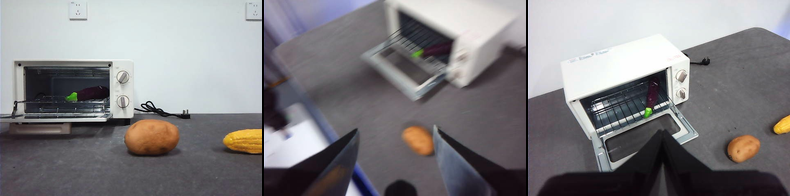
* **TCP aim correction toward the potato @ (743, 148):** 21.4 cm to the right, 22.7 cm down.
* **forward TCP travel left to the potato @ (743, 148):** 31.1 cm.
